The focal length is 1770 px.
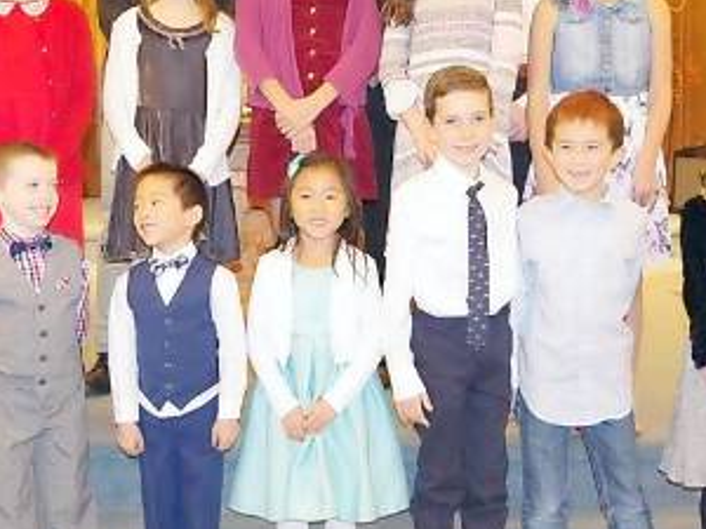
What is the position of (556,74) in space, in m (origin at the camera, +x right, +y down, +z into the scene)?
(0.48, -0.45, 4.19)

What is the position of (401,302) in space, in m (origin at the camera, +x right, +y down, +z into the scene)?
(0.10, 0.08, 3.68)

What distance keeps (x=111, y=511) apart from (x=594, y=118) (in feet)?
4.96

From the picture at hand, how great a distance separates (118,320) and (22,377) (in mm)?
233

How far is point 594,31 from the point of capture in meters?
4.15

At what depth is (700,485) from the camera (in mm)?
3758

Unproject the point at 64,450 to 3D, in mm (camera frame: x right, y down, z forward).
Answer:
(-604, 390, 3691)

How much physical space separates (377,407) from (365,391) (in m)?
0.04

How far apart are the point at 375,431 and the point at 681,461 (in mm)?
647

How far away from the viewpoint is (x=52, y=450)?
3.70 meters

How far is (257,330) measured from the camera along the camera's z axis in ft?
12.1

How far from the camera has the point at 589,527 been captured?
417cm

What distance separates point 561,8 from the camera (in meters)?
4.16

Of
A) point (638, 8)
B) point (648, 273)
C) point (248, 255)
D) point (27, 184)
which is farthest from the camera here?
point (648, 273)

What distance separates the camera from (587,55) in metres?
4.16

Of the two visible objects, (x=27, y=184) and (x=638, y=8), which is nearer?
(x=27, y=184)

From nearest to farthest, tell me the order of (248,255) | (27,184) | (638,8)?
(27,184) < (638,8) < (248,255)

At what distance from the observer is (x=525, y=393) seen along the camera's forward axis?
3778mm

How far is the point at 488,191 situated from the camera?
146 inches

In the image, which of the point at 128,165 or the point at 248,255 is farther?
the point at 248,255

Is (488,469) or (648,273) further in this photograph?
(648,273)

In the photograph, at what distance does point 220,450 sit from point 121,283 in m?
0.41

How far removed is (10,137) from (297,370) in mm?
974
